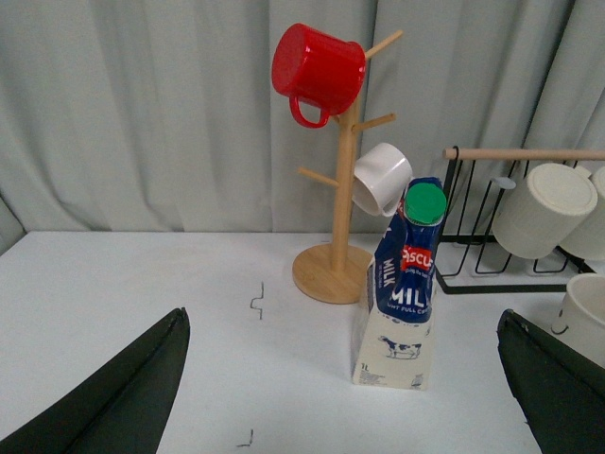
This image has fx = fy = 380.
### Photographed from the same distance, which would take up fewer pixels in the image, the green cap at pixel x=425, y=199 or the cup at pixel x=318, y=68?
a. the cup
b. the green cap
b.

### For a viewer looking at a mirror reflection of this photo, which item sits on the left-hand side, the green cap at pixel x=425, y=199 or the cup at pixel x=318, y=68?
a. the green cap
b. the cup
a.

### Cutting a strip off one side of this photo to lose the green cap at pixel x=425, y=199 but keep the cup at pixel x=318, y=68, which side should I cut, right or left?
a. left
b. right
b.

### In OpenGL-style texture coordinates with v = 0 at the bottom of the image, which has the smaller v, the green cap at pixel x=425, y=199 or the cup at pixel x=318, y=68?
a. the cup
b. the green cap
b.

